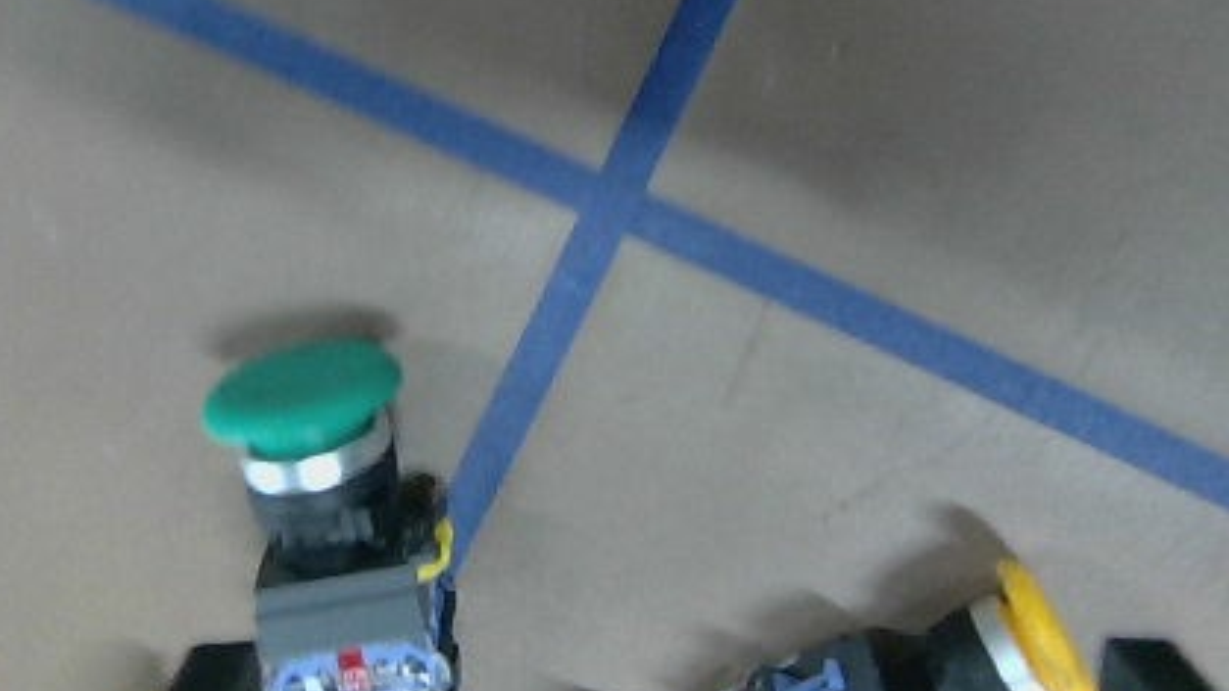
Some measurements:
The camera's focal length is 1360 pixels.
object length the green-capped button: 4.0 cm
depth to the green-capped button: 27.2 cm
